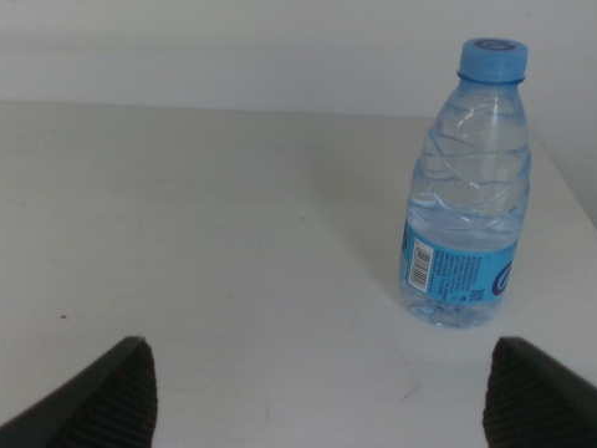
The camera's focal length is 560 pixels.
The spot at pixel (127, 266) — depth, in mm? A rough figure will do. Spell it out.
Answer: three hundred ninety-two millimetres
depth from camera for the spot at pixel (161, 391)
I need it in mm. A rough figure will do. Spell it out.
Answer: three hundred one millimetres
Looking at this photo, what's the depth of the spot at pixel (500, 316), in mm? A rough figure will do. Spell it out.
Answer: three hundred fifty-six millimetres
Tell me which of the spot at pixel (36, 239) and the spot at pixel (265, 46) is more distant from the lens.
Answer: the spot at pixel (265, 46)
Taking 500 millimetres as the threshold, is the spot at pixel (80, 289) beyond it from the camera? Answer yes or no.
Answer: no
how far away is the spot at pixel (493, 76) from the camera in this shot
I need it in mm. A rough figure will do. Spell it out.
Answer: two hundred seventy-one millimetres
